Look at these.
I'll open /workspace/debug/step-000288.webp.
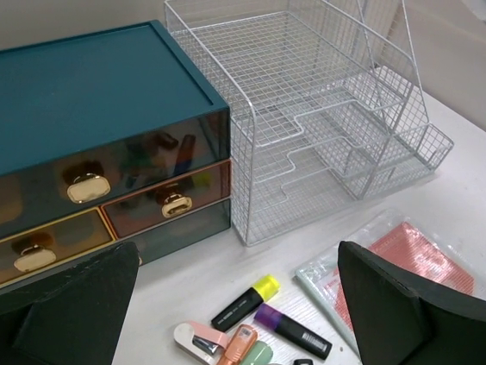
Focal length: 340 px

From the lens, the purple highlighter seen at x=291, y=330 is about 0.434 m away.
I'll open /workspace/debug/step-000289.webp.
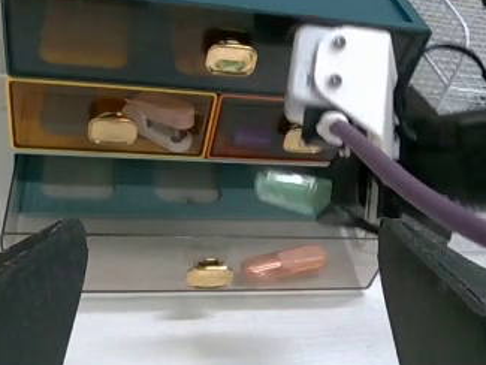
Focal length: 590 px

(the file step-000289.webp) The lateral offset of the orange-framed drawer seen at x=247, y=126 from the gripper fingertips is 0.004 m to the right.
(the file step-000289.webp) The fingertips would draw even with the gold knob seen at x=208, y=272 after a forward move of 0.149 m.
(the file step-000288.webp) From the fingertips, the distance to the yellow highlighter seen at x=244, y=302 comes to 0.323 m.
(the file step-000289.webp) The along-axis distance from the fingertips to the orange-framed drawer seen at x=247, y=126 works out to 0.263 m.
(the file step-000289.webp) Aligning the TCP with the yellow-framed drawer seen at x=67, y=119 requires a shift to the left.
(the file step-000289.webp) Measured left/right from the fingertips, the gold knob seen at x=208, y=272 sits 0.028 m to the left.
